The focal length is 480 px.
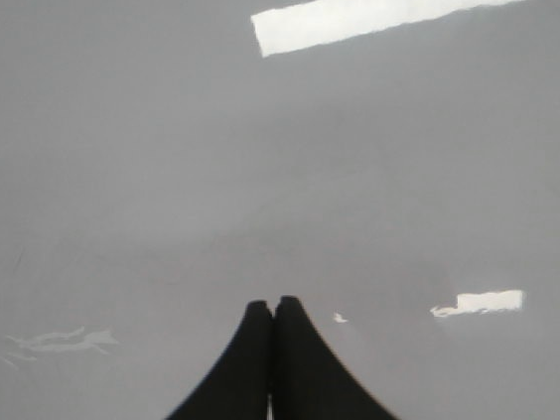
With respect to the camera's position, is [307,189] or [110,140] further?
[110,140]

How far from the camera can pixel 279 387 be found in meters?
0.095

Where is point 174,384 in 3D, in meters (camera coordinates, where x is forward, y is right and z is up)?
(0.280, -0.060, -0.099)

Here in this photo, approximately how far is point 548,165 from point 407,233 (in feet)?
0.248

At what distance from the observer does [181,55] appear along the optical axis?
0.281 metres

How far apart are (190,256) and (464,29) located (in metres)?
0.191

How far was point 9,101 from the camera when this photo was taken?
0.304 m

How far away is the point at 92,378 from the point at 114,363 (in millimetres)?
17

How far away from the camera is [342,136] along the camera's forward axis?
26.2cm

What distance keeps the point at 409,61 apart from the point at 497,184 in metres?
0.078

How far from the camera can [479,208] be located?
24.9 cm

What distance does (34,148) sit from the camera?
0.984 feet

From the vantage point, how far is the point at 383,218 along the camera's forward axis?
10.16 inches

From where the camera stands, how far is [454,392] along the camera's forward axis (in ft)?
0.830

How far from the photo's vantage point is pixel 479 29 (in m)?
0.248

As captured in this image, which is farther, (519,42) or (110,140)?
(110,140)

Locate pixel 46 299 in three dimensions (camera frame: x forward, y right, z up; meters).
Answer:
(0.296, -0.141, -0.054)

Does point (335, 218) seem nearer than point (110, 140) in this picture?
Yes

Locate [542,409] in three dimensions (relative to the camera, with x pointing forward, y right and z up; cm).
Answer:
(24.5, 13.1, -9.9)

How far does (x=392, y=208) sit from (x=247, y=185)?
80mm

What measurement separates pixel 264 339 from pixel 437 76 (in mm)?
203
